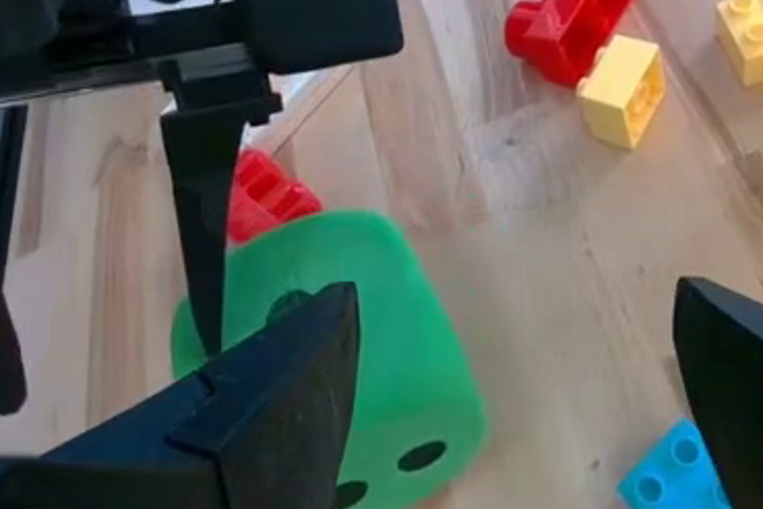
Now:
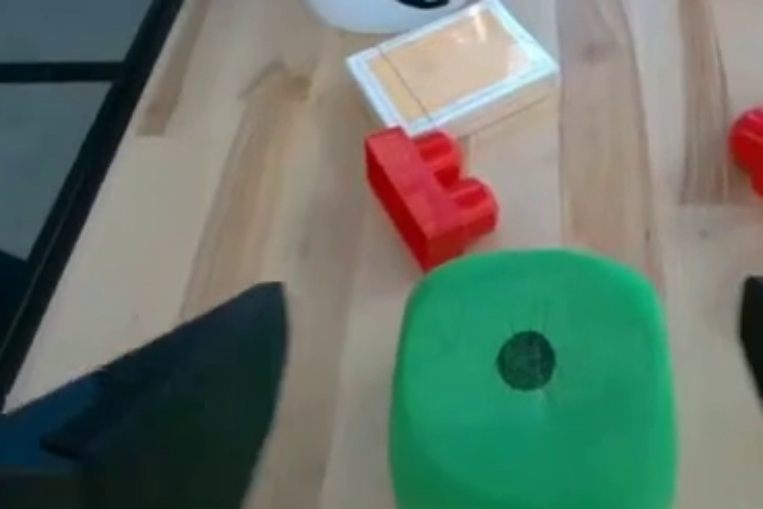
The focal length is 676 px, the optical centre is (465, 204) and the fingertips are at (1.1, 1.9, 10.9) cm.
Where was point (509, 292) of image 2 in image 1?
[264, 268]
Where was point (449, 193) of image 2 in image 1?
[265, 207]
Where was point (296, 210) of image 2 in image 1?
[159, 268]
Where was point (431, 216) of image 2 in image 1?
[250, 234]
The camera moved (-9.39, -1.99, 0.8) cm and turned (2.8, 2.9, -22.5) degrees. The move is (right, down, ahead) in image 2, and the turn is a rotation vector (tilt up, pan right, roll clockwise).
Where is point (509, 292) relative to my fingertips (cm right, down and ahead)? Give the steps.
Same point in image 1: (264, 268)
Lens distortion: small
Without the rotation = (264, 268) rotated by (-2.8, -2.9, 22.5) degrees = (210, 212)
Shift in x = 210 - 509 = -299 px
Pixels from centre = 210 - 465 = -255 px
Depth = (focal length · move right - pixels from centre · move ahead) / shift = (676 · (-9.39) - (-255) · 0.8) / (-299) = (-6347.64 - (-204)) / (-299) = -6143.64 / (-299) = 20.5 cm
Right of the camera = (x - centre x) · depth / focal length = (509 - 465) · 20.5 / 676 = 1.3 cm
Down from the camera = (y - centre y) · depth / focal length = (292 - 204) · 20.5 / 676 = 2.7 cm
From the fingertips = (right, down, depth) - fingertips = (1.3, 2.7, 20.5) - (1.1, 1.9, 10.9) = (0.2, 0.8, 9.6) cm
Would closing now pinch that exact spot? no
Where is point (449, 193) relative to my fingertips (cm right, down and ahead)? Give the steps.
Same point in image 1: (265, 207)
Lens distortion: small
Without the rotation = (265, 207) rotated by (-2.8, -2.9, 22.5) degrees = (236, 155)
Shift in x = 236 - 449 = -213 px
Pixels from centre = 236 - 465 = -229 px
Depth = (focal length · move right - pixels from centre · move ahead) / shift = (676 · (-9.39) - (-229) · 0.8) / (-213) = (-6347.64 - (-183.2)) / (-213) = -6164.44 / (-213) = 28.9 cm
Right of the camera = (x - centre x) · depth / focal length = (449 - 465) · 28.9 / 676 = -0.7 cm
Down from the camera = (y - centre y) · depth / focal length = (193 - 204) · 28.9 / 676 = -0.5 cm
From the fingertips = (right, down, depth) - fingertips = (-0.7, -0.5, 28.9) - (1.1, 1.9, 10.9) = (-1.8, -2.4, 18.0) cm
Would closing now pinch that exact spot? no
